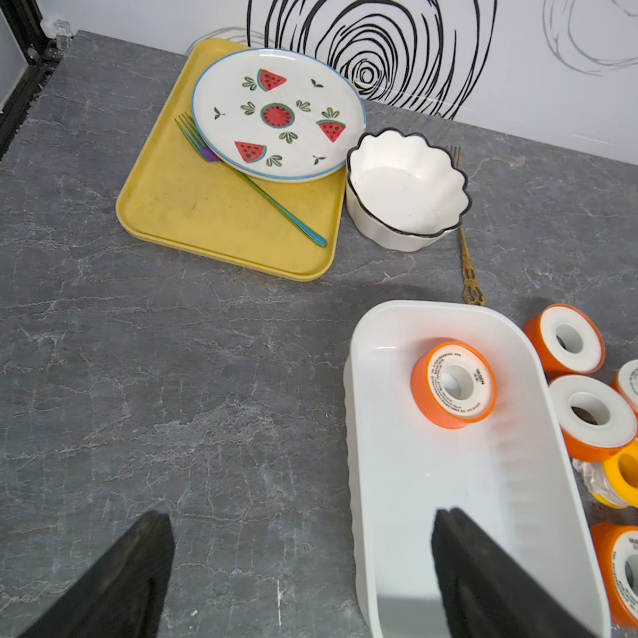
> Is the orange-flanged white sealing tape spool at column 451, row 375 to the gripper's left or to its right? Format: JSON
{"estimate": "right"}
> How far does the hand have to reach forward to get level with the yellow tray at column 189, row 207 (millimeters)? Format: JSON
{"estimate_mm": 324}
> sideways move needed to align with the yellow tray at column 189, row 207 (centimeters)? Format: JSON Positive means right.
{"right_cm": -11.7}
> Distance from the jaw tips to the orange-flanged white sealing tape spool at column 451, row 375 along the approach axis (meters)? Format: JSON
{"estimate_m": 0.216}
